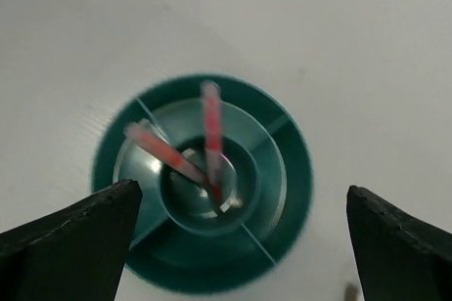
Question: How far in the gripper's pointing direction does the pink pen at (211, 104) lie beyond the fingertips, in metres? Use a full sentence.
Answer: Ignoring sideways offset, the pink pen at (211, 104) is ahead of the fingertips along the gripper's pointing direction by 0.066 m.

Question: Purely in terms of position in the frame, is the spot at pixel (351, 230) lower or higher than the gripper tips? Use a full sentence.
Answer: The spot at pixel (351, 230) is lower in the frame.

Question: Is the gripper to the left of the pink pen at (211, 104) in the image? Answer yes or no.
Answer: No

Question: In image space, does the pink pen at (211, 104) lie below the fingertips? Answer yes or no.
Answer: No.

